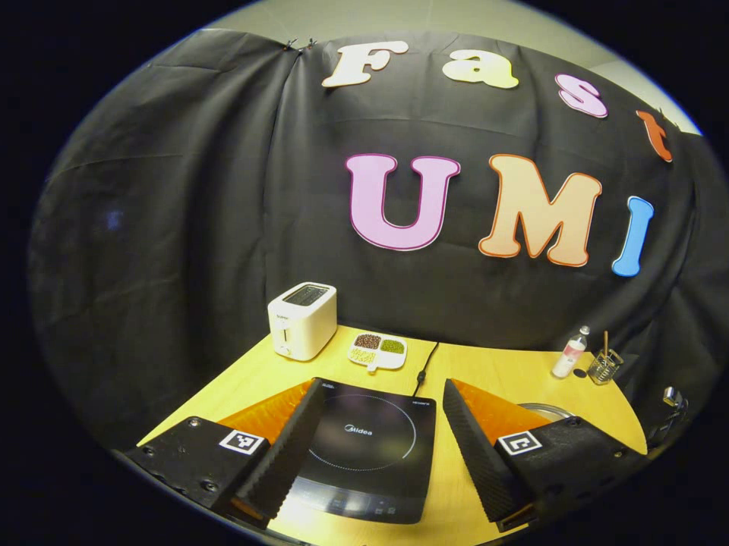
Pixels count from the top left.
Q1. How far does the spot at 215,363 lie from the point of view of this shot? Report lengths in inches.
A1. about 26.4 in

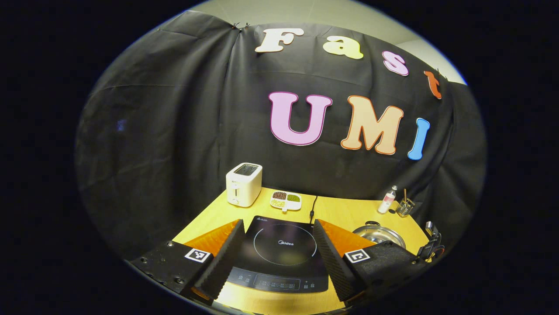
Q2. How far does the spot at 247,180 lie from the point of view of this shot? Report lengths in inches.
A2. about 20.8 in

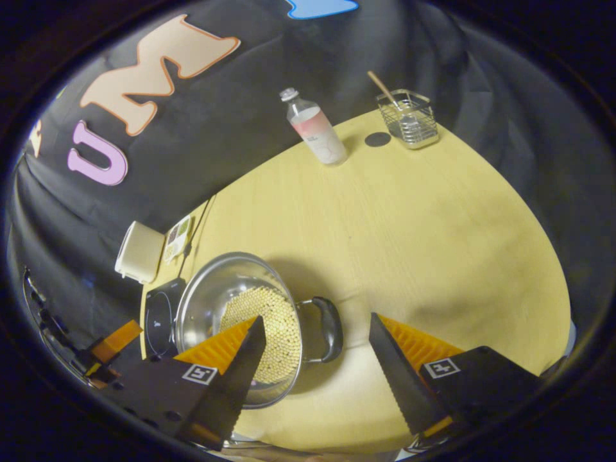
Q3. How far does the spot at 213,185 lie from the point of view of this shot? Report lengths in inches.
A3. about 22.5 in

